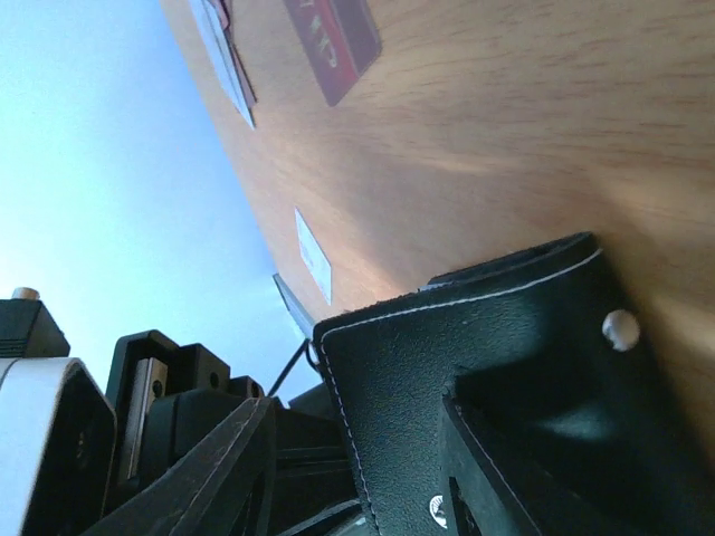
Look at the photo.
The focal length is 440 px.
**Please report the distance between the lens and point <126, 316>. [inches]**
26.9 inches.

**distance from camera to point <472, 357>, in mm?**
87 millimetres.

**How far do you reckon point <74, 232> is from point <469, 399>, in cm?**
67.7 centimetres.

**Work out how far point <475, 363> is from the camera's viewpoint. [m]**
0.087 metres.

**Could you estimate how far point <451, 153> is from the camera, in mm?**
104 millimetres.

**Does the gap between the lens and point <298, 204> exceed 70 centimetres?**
No.

